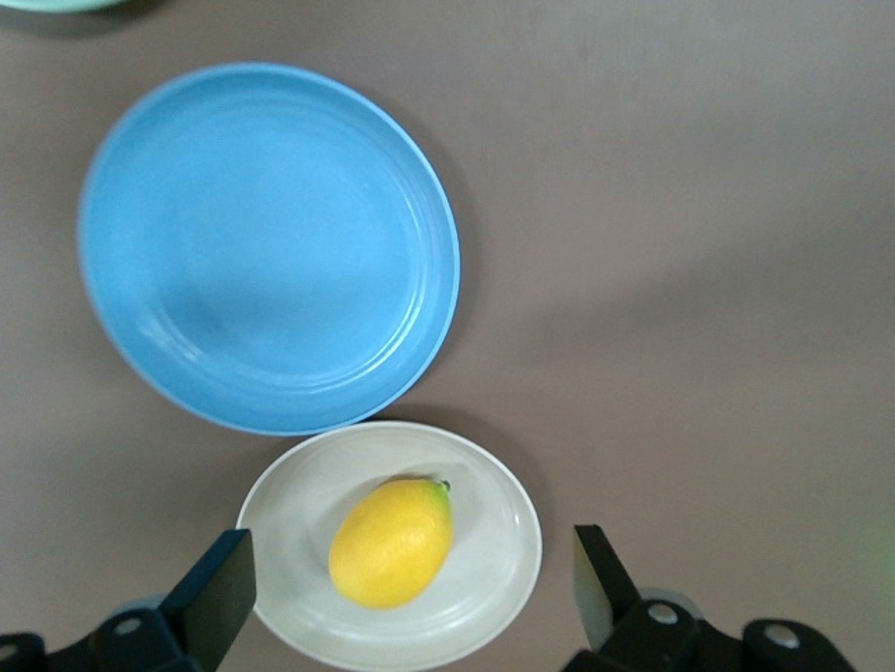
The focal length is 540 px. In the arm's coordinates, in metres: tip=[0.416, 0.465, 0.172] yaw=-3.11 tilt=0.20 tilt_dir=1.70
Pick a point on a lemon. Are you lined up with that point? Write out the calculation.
Lemon: at (389, 546)
Going straight down, the gripper lands at: (423, 368)
Gap right in the image ≈ -0.020 m
Gap up in the image ≈ -0.092 m
Image right, in the arm's axes = (cos(yaw), sin(yaw)) = (cos(-3.11), sin(-3.11)) = (-1.000, -0.032)
Image up, in the arm's axes = (-sin(yaw), cos(yaw)) = (0.032, -1.000)
Move = gap right · image right + gap up · image up = -0.020 · (-1.000, -0.032) + (-0.092) · (0.032, -1.000) = (0.017, 0.093) m
Goal = tip + move = (0.416, 0.465) + (0.017, 0.093) = (0.433, 0.558) m
Length of the move = √(0.017² + 0.093²) = 0.095 m
Lined up (within 0.02 m)? 0.095 ≥ 0.02, so no
